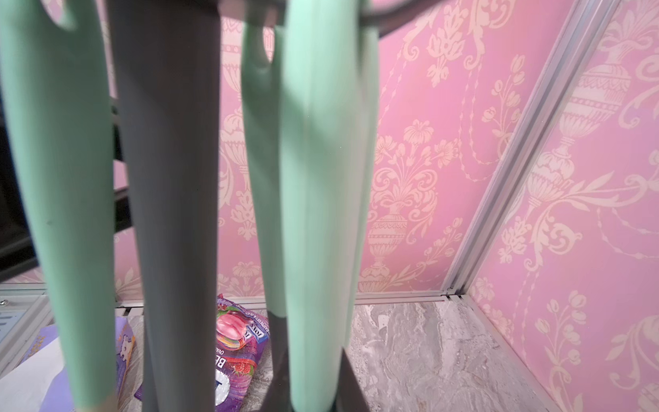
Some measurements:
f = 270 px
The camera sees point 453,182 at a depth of 52.5 cm.
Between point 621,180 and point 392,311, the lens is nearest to point 621,180.
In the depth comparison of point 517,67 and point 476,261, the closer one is point 517,67.
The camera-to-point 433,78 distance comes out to 42.1 cm.
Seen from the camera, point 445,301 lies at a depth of 57.8 cm.
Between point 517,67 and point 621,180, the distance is 20.4 cm.
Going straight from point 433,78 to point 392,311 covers 38.7 cm.
